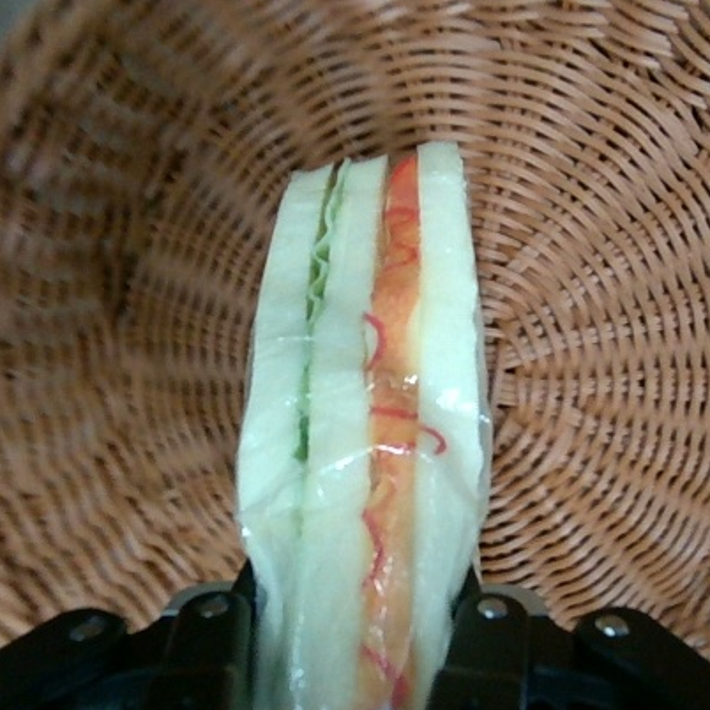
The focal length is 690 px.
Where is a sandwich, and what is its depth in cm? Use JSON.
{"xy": [366, 483], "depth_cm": 13.0}
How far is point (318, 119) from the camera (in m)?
0.215
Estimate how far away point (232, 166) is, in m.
0.219
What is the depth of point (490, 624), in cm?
11.2
